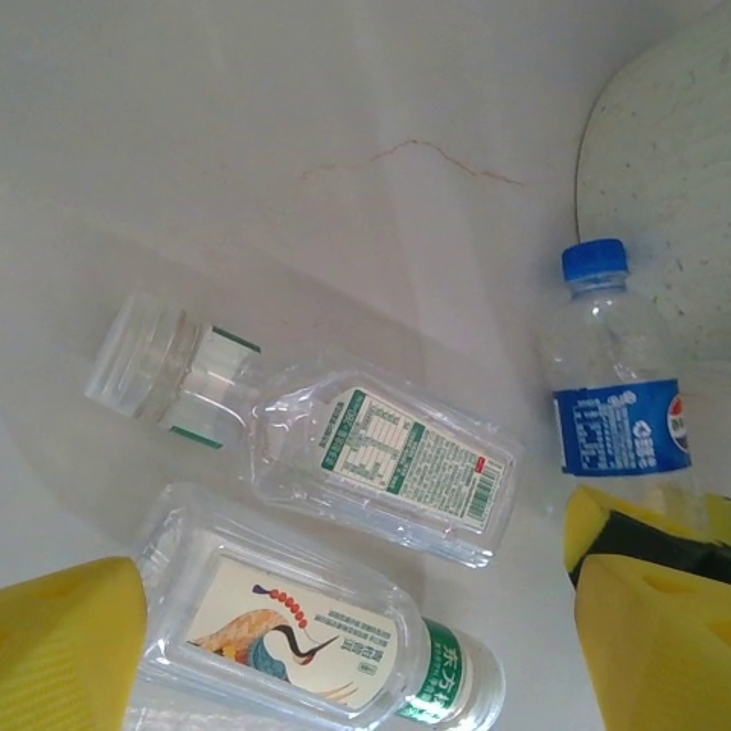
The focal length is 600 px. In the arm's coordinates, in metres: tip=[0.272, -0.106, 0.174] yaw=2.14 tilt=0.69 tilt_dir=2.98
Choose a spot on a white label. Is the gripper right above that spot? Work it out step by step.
White label: pixel (326, 646)
Spot straight below the gripper: (167, 475)
Offset right in the picture ≈ 0.040 m
Offset up in the picture ≈ -0.053 m
Picture right, in the arm's axes = (cos(yaw), sin(yaw)) = (cos(2.14), sin(2.14)) = (-0.539, 0.842)
Picture up, in the arm's axes = (-sin(yaw), cos(yaw)) = (-0.842, -0.539)
Move = offset right × picture right + offset up × picture up = 0.040 × (-0.539, 0.842) + (-0.053) × (-0.842, -0.539) = (0.023, 0.062) m
Target = tip + move = (0.272, -0.106) + (0.023, 0.062) = (0.295, -0.044) m
Distance to move = √(0.023² + 0.062²) = 0.066 m
Lined up (within 0.02 m)? 0.066 ≥ 0.02, so no
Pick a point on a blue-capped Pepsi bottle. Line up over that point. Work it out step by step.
Blue-capped Pepsi bottle: pixel (608, 349)
Spot straight below the gripper: (167, 475)
Offset right in the picture ≈ 0.200 m
Offset up in the picture ≈ 0.049 m
Picture right, in the arm's axes = (cos(yaw), sin(yaw)) = (cos(2.14), sin(2.14)) = (-0.539, 0.842)
Picture up, in the arm's axes = (-sin(yaw), cos(yaw)) = (-0.842, -0.539)
Move = offset right × picture right + offset up × picture up = 0.200 × (-0.539, 0.842) + 0.049 × (-0.842, -0.539) = (-0.149, 0.142) m
Target = tip + move = (0.272, -0.106) + (-0.149, 0.142) = (0.123, 0.036) m
Distance to move = √((-0.149)² + 0.142²) = 0.206 m
Already lined up (within 0.02 m)? 0.206 ≥ 0.02, so no
